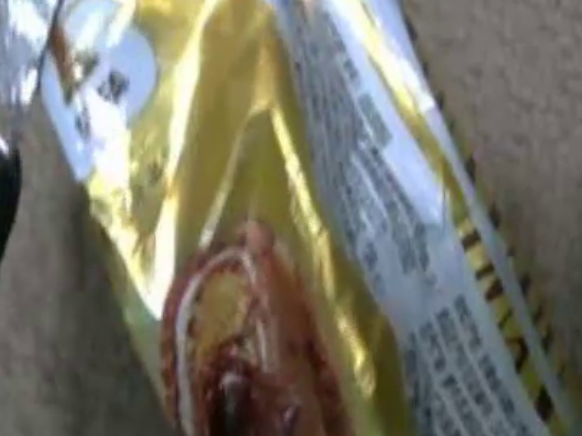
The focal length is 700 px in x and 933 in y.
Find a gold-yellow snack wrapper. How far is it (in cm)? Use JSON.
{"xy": [281, 223], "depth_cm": 10.6}
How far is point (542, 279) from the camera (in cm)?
13.8
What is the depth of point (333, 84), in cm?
12.1
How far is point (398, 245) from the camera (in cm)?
11.9
